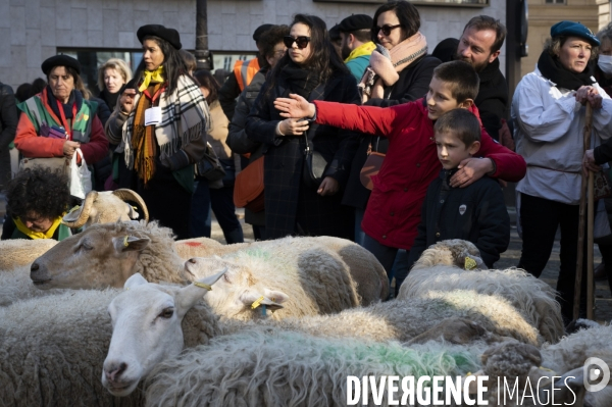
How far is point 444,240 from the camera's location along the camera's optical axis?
193 inches

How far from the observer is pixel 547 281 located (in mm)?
7820

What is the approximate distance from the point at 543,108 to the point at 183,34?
14936 mm

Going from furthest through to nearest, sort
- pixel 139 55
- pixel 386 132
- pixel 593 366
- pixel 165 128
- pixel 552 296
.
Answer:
pixel 139 55, pixel 165 128, pixel 386 132, pixel 552 296, pixel 593 366

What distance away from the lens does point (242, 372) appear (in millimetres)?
2824

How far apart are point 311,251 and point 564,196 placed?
194 centimetres

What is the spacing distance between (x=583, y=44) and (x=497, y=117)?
782 mm

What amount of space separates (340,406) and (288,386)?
0.61ft

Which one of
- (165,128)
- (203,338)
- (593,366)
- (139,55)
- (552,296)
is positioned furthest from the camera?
(139,55)

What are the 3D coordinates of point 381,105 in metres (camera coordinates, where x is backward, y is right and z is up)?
(-5.61, 0.51, 0.65)

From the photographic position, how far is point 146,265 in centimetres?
455

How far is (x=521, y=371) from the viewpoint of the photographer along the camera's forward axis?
2.64 meters

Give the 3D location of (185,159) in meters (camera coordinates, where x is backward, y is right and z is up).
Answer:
(-6.57, -0.95, 0.34)

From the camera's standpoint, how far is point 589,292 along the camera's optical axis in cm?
565

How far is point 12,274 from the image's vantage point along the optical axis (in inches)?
192

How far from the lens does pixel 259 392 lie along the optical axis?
9.14ft

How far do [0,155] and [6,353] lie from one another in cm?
1033

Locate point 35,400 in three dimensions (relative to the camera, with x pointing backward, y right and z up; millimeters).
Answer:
(-3193, -1029, -748)

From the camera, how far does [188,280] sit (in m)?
4.45

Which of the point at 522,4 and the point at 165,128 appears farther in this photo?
the point at 522,4

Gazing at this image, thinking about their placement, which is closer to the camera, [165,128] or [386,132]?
[386,132]

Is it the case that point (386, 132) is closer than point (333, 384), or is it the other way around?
point (333, 384)

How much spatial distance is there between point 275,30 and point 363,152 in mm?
2262
